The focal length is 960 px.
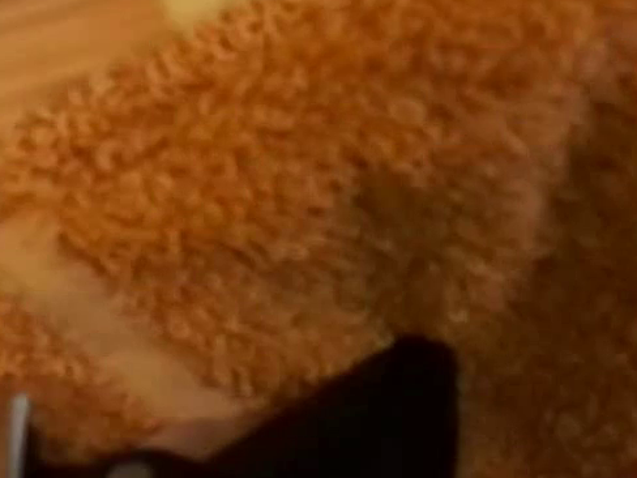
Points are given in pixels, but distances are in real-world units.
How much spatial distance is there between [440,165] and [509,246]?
16 millimetres

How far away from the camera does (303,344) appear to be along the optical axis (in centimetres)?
13.2

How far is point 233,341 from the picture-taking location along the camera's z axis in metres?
0.131

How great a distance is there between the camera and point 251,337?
13.1cm

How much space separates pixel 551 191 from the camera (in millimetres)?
122

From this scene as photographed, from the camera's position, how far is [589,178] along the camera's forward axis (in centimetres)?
12.1

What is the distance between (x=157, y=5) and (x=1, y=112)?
2.5cm

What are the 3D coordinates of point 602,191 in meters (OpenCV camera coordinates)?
(0.037, -0.006, 0.121)

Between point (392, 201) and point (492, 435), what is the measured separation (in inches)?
1.54

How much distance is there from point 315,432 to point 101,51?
0.186ft

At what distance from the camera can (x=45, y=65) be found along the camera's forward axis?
5.13 inches

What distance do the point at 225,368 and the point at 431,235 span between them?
32mm

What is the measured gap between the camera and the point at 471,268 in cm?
12.7

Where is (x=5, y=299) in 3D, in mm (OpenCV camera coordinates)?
(-38, 7, 128)

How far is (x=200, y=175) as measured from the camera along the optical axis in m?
0.124

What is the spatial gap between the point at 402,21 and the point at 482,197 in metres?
0.025

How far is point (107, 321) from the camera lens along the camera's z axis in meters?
0.129

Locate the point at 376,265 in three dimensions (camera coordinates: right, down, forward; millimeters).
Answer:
(8, 4, 128)
